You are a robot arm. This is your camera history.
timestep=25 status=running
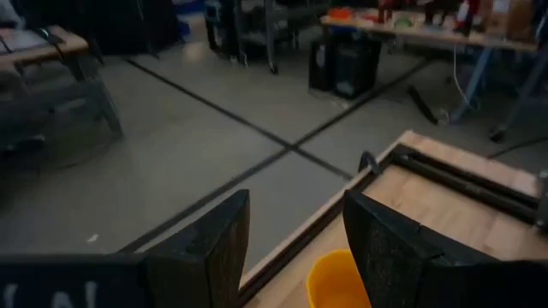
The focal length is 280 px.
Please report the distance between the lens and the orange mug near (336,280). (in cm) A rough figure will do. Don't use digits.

thirty-two centimetres

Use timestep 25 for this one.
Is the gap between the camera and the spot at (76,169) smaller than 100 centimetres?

no

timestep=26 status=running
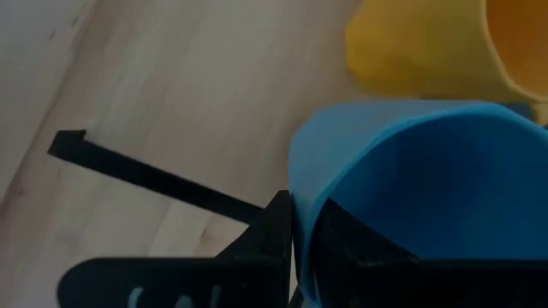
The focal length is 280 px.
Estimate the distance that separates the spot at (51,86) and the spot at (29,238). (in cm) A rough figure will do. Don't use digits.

fifteen centimetres

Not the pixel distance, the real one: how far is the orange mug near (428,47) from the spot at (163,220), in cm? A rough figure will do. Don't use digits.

thirty centimetres

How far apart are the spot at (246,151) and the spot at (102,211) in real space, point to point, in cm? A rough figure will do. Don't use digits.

twenty centimetres

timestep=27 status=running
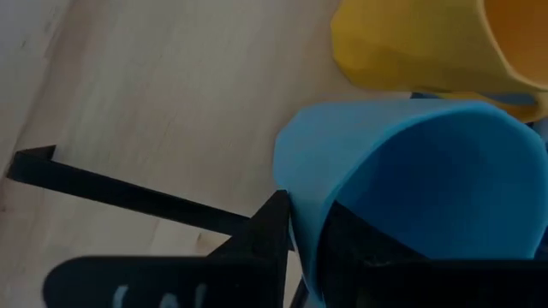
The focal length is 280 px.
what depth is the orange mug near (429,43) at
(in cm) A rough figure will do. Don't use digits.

twelve centimetres

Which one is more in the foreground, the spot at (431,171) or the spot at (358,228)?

the spot at (358,228)

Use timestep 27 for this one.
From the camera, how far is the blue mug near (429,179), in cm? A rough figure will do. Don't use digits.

thirteen centimetres

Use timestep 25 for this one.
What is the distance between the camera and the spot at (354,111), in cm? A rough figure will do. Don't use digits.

two hundred eighty-three centimetres

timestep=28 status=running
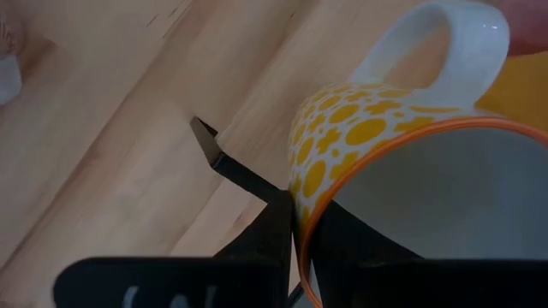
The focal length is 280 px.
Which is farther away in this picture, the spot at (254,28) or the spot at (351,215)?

the spot at (254,28)

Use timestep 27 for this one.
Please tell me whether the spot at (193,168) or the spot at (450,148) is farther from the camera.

the spot at (193,168)

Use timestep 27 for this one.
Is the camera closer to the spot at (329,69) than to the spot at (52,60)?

yes

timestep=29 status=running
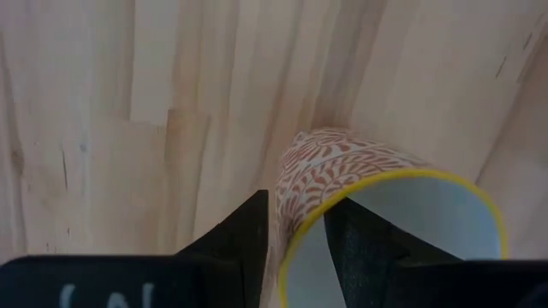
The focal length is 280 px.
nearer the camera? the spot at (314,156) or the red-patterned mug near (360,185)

the red-patterned mug near (360,185)

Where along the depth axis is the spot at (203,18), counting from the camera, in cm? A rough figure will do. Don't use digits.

sixteen centimetres

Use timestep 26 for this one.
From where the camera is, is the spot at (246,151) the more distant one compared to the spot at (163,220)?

no

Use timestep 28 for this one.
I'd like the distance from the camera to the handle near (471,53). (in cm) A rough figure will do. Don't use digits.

eight centimetres

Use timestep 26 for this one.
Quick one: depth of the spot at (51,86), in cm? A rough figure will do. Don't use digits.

twenty-six centimetres

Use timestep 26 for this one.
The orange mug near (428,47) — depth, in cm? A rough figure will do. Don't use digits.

thirteen centimetres

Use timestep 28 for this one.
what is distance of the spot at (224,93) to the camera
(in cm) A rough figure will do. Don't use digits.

thirty-two centimetres

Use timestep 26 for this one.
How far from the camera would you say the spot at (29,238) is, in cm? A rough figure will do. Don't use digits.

twenty-seven centimetres

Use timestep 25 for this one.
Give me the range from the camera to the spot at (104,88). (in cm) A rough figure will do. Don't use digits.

two hundred forty centimetres

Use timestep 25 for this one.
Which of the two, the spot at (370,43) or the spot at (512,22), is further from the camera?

the spot at (370,43)

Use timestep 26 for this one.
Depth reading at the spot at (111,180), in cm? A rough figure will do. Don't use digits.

twenty-nine centimetres

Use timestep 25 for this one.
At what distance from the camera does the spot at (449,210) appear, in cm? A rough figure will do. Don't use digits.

sixty-one centimetres

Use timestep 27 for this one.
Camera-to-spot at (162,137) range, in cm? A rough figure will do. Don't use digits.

sixteen centimetres

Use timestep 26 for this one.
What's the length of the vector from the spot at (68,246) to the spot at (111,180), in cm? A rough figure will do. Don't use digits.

eight centimetres

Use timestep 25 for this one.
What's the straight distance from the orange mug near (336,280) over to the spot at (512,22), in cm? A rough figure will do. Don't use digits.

two hundred eighty-two centimetres

